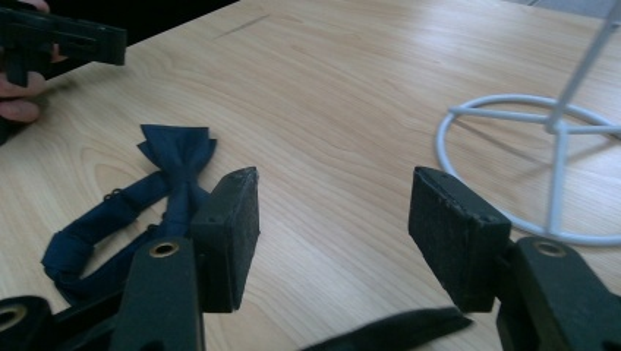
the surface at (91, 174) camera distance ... 23.1cm
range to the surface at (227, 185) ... 8.8cm
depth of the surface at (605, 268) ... 16.1cm
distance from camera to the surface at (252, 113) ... 26.7cm
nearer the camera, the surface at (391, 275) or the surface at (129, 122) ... the surface at (391, 275)
